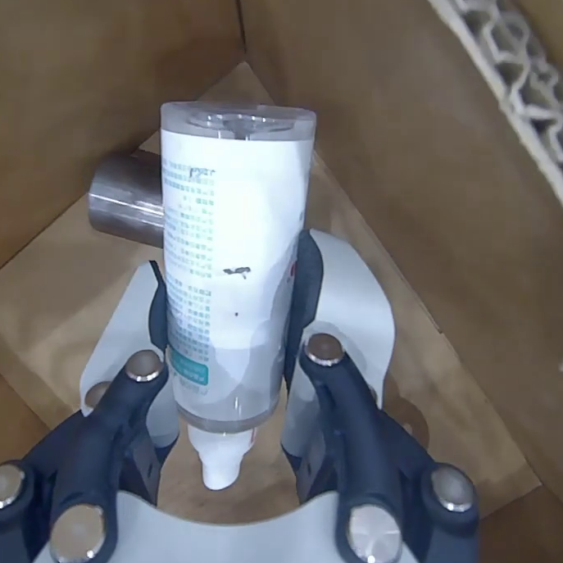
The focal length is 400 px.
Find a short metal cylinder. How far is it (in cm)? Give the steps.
Pixel: (125, 208)
Edges: (125, 151), (125, 238)
Size in the image = 238 - 151 = 87 px
Actual size ~ 4.2 cm
Distance = focal length * actual size / size in the image = 400 * 4.2 / 87 = 19.3 cm
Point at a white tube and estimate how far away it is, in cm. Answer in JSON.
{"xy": [232, 224], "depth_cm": 9.3}
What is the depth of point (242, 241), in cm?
9.5
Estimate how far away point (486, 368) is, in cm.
17.2
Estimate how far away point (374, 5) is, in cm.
6.6
